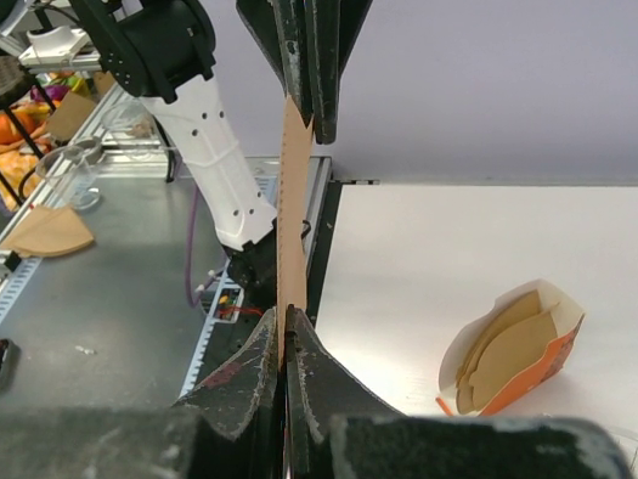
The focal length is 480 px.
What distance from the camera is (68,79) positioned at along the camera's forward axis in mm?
2467

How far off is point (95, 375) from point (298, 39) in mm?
631

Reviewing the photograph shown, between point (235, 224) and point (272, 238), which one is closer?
point (235, 224)

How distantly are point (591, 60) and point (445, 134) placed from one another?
22.1cm

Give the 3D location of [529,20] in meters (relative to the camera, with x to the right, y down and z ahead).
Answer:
(0.280, -0.293, 0.652)

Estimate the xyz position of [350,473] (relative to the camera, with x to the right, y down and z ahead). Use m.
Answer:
(0.002, 0.016, 0.032)

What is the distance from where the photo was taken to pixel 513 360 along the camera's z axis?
0.512 m

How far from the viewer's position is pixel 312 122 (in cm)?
14.2

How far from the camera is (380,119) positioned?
2.631 ft

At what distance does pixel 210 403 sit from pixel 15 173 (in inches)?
96.41

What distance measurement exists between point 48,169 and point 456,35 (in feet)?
2.709

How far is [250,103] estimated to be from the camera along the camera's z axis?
2.680ft

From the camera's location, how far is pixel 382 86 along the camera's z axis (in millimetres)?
757

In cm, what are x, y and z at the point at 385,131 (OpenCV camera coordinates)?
(11.2, -18.1, 81.6)

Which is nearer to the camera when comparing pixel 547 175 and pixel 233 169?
pixel 233 169

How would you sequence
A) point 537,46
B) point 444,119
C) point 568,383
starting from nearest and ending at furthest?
point 568,383 < point 537,46 < point 444,119

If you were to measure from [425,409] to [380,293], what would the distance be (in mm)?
173

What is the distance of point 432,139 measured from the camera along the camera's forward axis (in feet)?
2.662

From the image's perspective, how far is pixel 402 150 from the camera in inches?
32.95

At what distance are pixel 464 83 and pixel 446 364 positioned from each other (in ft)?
1.409

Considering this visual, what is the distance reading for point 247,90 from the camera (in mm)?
800

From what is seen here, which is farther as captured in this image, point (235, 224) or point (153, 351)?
point (153, 351)

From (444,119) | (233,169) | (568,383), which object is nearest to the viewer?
(233,169)
